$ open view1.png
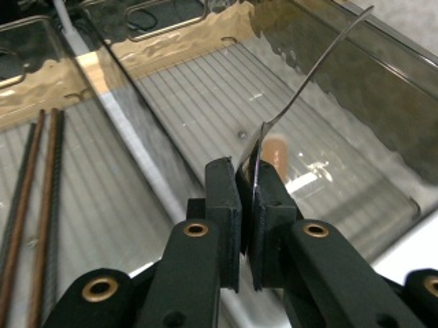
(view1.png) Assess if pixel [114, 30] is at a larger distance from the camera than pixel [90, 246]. Yes.
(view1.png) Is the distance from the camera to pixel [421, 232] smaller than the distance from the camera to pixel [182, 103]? Yes.
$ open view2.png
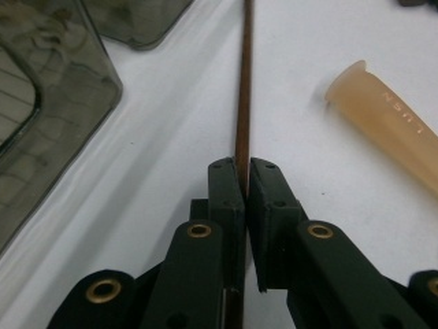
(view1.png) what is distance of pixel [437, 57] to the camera Estimated at 327 millimeters.
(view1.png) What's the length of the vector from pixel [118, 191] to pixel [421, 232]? Straight line: 220 millimeters.
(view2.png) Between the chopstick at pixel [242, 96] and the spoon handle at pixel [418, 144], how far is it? I'd say 71 millimeters.
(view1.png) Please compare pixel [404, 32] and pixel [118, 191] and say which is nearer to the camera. The closer one is pixel [118, 191].
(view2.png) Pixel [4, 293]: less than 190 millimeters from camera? Yes.
